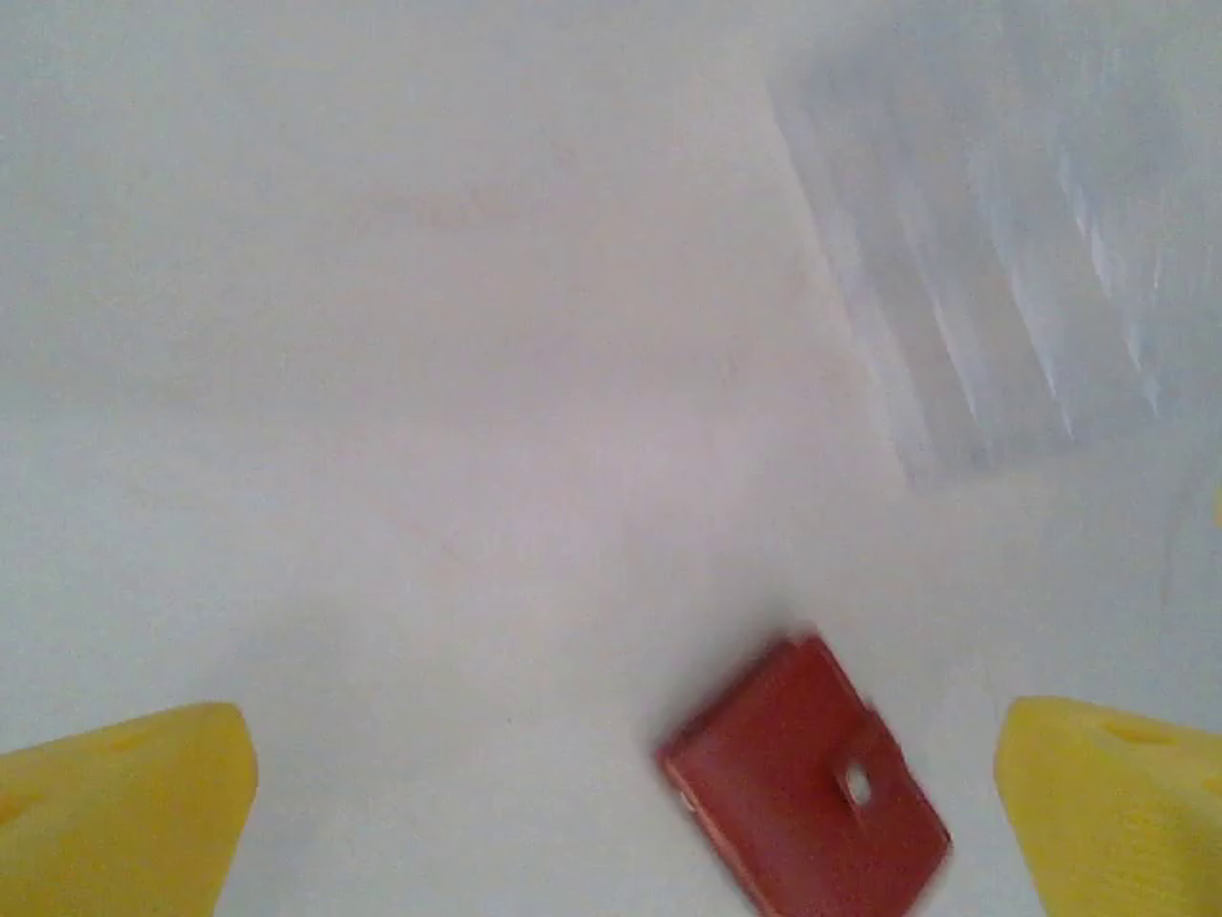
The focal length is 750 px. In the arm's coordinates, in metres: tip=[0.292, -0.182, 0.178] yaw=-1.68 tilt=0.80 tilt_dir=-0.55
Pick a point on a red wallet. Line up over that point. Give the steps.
Red wallet: at (787, 768)
Spot straight below the gripper: (419, 688)
Gap right in the image ~ 0.125 m
Gap up in the image ~ -0.030 m
Image right, in the arm's axes = (cos(yaw), sin(yaw)) = (cos(-1.68), sin(-1.68)) = (-0.109, -0.994)
Image up, in the arm's axes = (-sin(yaw), cos(yaw)) = (0.994, -0.109)
Move = gap right * image right + gap up * image up = 0.125 * (-0.109, -0.994) + (-0.030) * (0.994, -0.109) = (-0.043, -0.121) m
Target = tip + move = (0.292, -0.182) + (-0.043, -0.121) = (0.249, -0.303) m
Length of the move = sqrt((-0.043)**2 + (-0.121)**2) = 0.128 m
Lined up to begin with (within 0.02 m)? 0.128 >= 0.02, so no
